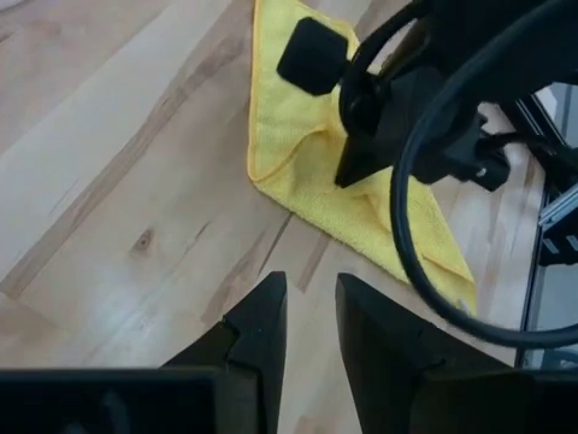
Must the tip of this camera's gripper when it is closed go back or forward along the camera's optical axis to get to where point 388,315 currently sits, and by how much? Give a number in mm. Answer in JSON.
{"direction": "back", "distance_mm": 32}

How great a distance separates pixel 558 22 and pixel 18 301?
0.931ft

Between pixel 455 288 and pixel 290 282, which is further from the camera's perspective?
pixel 455 288

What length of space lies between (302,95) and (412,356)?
1.040 feet

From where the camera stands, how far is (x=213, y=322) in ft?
0.880

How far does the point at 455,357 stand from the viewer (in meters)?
0.061

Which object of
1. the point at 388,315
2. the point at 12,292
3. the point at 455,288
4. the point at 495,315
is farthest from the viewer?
the point at 495,315

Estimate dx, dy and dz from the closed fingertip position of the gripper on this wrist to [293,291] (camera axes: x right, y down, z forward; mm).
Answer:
(-3, 39, 202)

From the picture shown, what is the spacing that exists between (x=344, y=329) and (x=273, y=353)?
0.099ft

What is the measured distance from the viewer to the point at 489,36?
163 mm

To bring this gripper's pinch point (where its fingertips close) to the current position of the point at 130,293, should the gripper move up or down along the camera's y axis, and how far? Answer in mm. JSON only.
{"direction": "down", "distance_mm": 28}

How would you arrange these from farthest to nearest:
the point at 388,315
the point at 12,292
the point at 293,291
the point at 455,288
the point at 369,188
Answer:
the point at 455,288 > the point at 369,188 > the point at 293,291 > the point at 12,292 > the point at 388,315

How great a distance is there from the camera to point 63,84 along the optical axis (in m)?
0.238

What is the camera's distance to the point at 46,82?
23.2 cm

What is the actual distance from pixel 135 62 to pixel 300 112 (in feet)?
0.463

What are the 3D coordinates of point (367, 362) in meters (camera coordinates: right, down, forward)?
(0.015, 0.029, 0.077)

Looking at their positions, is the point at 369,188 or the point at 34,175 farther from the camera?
the point at 369,188

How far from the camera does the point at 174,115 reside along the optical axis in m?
0.279

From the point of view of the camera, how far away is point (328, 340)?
0.322 m

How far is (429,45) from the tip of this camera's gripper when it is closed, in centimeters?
17.8

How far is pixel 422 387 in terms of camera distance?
0.055 meters

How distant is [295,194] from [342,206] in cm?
5.1

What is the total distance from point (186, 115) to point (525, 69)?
21.2 cm

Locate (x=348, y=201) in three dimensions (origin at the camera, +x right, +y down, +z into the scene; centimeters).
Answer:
(5.4, -1.4, 35.6)

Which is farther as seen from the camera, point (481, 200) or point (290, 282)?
point (481, 200)

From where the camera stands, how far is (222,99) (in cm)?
30.5

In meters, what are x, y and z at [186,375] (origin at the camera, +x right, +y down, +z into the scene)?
(-0.009, 0.014, 0.034)
